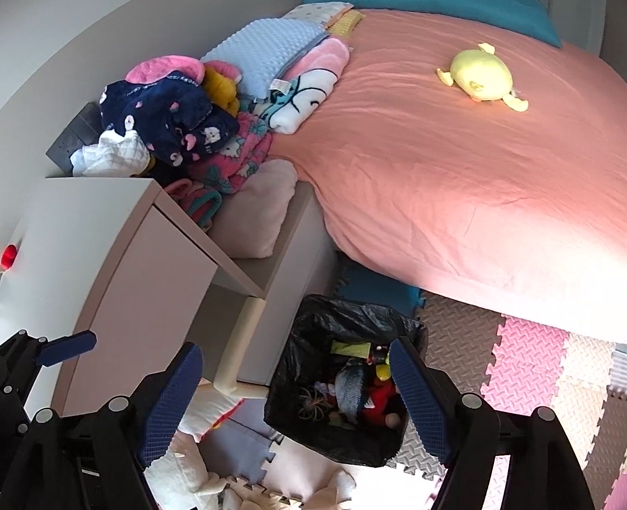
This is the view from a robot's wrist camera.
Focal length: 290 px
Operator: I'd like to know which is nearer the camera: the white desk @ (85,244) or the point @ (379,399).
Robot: The white desk
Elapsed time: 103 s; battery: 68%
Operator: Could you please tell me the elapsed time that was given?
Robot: 103 s
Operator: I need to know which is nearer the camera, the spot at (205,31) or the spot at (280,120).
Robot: The spot at (280,120)
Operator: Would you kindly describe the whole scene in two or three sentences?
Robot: A bed with a salmon-pink cover fills the upper right, with a yellow plush toy lying on it and pillows and folded fabrics at its left side. To the left are a pale cabinet and a pile of colourful clothes, while a container lined with black plastic holds assorted toys on the floor. Interlocking foam mats cover the floor, and two dark gripper fingers with blue pads reach in from the bottom.
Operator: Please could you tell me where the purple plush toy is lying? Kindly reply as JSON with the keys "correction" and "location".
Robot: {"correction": "The plush toy is yellow, not purple.", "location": "on top of the bed"}
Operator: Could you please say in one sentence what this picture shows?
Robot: It shows a bedroom seen from above, with a pink-covered bed, a heap of clothes beside a pale cabinet, and a black-lined bin of toys on a foam-mat floor.
